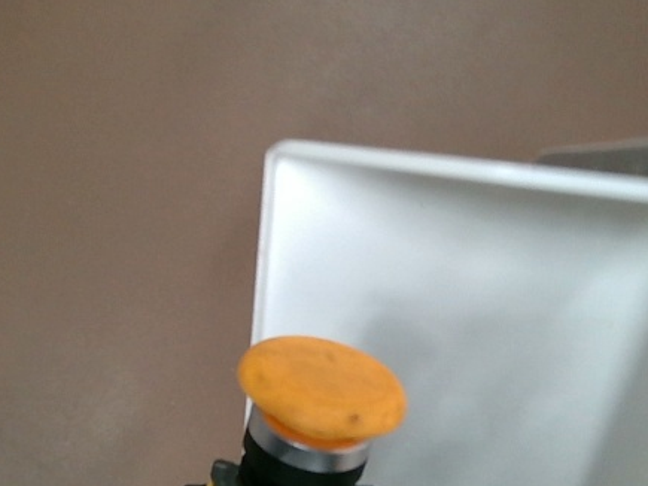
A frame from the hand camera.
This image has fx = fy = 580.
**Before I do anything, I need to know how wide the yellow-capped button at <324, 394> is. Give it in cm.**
approx. 3.8 cm

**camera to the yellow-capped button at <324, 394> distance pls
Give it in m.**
approx. 0.126 m

